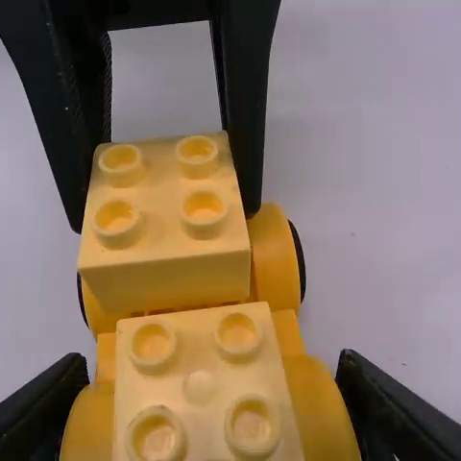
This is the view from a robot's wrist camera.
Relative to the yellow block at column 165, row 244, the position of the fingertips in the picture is lower.
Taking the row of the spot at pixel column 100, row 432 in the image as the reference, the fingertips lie above it.
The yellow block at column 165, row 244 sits 1.6 in from the gripper's fingertips.
